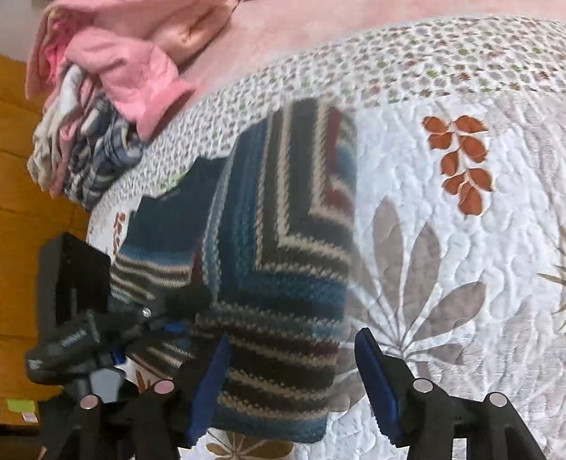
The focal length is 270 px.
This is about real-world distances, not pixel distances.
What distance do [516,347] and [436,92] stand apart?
9.12 inches

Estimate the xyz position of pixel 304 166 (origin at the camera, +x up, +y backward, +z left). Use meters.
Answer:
(0.047, -0.192, -0.015)

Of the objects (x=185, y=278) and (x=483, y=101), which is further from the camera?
(x=185, y=278)

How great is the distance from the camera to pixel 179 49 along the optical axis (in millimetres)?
490

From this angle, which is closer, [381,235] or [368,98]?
[381,235]

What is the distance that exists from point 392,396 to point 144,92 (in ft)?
2.12

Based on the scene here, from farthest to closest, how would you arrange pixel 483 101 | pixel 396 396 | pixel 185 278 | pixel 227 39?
pixel 227 39 > pixel 185 278 > pixel 483 101 > pixel 396 396

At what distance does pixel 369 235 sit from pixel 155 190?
15.25 inches

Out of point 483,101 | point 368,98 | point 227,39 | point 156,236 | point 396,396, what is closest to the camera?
point 396,396

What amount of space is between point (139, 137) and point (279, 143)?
500 millimetres

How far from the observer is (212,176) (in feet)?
1.09

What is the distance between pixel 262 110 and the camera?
33.5cm

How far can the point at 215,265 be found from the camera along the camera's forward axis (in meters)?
0.19

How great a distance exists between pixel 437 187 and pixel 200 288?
0.19 metres

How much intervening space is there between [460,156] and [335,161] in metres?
0.11

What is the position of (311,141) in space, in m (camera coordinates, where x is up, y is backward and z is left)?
(0.067, -0.197, -0.021)

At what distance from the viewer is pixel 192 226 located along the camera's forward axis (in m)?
0.33

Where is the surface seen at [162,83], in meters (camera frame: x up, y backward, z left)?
(0.313, -0.467, 0.250)

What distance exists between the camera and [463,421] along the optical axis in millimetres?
53

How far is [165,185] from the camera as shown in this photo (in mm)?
429

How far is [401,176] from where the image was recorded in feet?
0.69

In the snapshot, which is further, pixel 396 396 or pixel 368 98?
pixel 368 98

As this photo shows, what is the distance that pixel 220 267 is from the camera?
0.19 metres
